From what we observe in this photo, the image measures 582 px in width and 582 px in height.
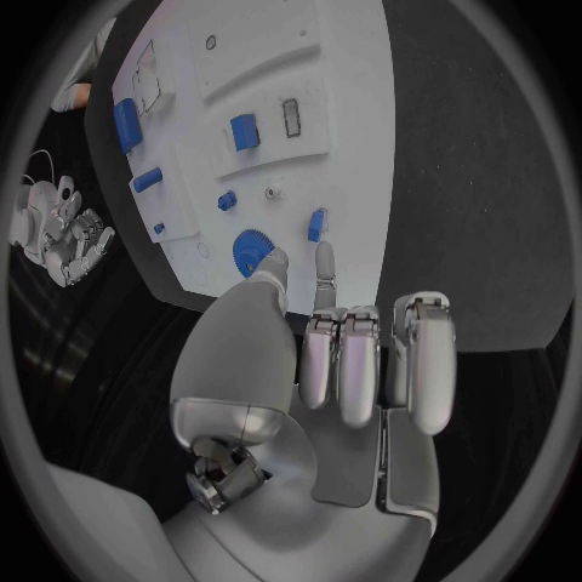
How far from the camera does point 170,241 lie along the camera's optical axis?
0.831 ft

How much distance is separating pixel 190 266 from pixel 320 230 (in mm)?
259

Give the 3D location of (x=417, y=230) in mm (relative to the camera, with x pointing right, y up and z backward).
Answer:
(115, 46, -125)

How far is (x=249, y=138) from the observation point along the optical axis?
0.346 ft

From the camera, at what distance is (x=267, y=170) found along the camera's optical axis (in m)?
0.139

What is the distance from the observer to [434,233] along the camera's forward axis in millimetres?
118

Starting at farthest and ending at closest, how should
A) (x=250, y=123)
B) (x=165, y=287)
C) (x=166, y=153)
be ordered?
(x=165, y=287)
(x=166, y=153)
(x=250, y=123)

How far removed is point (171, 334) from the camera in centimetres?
95.4

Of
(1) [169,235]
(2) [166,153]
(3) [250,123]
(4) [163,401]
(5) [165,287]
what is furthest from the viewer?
(4) [163,401]

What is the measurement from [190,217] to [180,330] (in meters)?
1.061

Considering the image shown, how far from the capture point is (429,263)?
135 millimetres

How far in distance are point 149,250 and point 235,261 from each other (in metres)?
0.298

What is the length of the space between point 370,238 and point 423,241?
55 mm

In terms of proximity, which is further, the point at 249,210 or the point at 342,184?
the point at 249,210

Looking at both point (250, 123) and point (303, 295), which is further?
point (303, 295)

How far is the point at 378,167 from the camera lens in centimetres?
10.6

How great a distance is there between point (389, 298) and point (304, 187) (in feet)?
0.453

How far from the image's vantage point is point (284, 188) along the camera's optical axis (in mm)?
144

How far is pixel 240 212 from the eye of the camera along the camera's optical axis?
0.176 meters

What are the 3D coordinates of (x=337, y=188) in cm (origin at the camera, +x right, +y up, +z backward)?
(3.7, 7.1, -12.8)

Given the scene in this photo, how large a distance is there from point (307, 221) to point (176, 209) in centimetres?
18.2

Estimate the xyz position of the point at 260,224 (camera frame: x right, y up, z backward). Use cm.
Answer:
(-3.8, 6.1, -17.8)

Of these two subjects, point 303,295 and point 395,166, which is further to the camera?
point 303,295
